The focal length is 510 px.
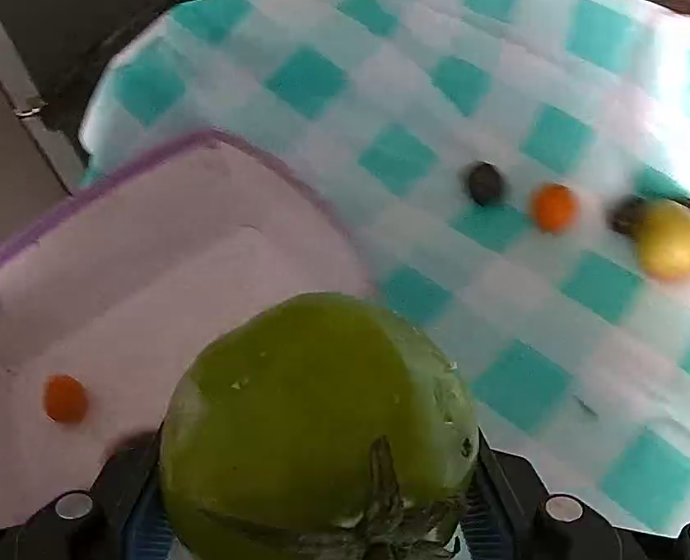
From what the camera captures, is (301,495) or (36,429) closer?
(301,495)

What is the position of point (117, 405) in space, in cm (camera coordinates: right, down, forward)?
(-18.4, 10.2, 37.3)

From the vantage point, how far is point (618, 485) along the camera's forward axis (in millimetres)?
266

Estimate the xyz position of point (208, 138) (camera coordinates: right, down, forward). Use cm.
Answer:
(-11.1, -11.7, 39.7)

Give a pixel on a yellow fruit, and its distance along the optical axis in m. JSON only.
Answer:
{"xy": [672, 238], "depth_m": 0.323}

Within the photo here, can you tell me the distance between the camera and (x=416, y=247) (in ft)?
1.401

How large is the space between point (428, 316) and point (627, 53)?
28.6cm

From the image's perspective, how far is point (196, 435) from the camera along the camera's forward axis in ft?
0.255

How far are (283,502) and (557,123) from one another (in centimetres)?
45.5

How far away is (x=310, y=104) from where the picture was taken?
450 mm

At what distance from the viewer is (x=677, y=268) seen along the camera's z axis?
326 mm

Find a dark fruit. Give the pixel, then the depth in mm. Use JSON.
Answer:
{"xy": [484, 183], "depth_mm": 432}

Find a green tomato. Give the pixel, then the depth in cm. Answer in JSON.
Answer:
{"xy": [316, 453], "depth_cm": 7.0}

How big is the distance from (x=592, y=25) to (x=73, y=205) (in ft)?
1.548

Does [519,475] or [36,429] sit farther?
[36,429]

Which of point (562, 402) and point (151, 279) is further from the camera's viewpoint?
point (151, 279)

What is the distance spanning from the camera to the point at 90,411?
14.67 inches

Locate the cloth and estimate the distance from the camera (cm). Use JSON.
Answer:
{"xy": [561, 395], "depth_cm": 31.6}

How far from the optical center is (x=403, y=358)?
0.271 feet

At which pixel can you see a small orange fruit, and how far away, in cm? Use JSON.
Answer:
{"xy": [66, 398], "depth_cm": 35.2}

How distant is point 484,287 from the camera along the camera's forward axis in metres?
0.387

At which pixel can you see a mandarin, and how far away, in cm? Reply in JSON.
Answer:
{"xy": [553, 208], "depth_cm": 39.3}

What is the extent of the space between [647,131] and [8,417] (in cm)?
62.4
